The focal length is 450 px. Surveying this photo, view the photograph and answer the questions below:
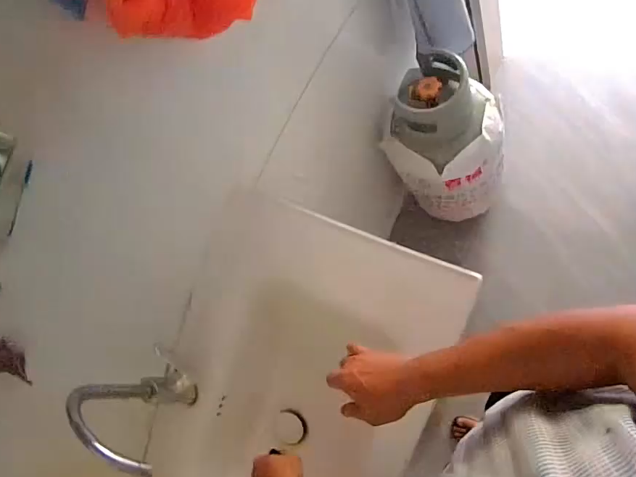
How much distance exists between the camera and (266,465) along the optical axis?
2.259 feet

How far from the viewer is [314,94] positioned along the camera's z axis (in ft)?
2.983

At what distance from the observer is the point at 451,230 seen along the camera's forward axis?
61.26 inches

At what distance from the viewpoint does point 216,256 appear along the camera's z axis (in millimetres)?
806

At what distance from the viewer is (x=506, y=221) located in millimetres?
1528

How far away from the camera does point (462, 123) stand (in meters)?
0.980

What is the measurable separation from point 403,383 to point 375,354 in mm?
54

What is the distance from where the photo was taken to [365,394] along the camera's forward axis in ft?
1.613

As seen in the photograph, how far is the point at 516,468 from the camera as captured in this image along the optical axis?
12.02 inches

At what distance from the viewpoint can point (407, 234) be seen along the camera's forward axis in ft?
5.045

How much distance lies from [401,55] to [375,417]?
3.000ft

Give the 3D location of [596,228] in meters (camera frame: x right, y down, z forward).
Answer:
(0.939, -0.017, 1.306)

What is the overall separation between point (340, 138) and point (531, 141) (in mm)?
940

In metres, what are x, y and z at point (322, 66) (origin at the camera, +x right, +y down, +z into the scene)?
(-0.004, -0.359, 0.903)

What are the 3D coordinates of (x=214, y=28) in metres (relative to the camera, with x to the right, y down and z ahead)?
(-0.141, -0.244, 0.493)

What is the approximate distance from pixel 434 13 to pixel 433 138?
1.038 ft
